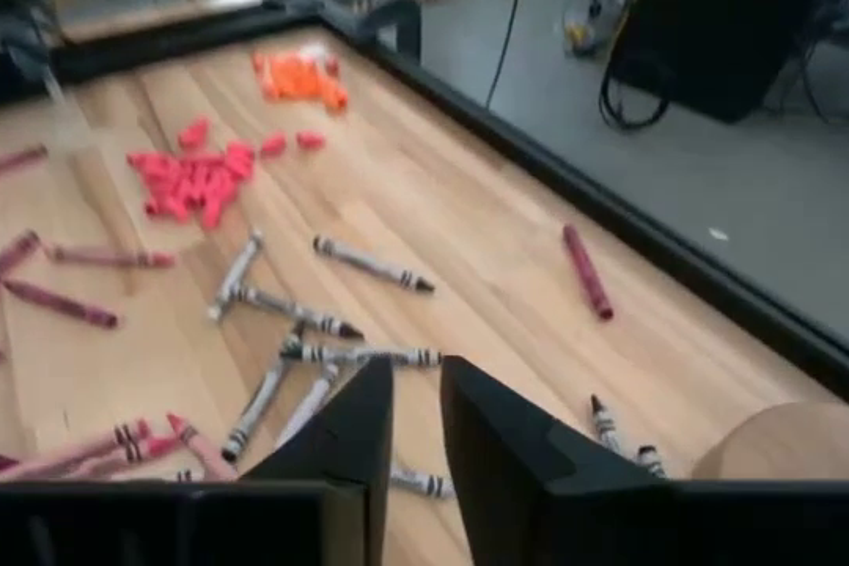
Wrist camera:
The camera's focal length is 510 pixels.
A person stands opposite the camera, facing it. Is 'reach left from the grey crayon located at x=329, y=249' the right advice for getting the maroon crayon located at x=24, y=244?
No.
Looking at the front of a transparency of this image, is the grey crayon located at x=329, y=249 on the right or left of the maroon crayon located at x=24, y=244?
Right.
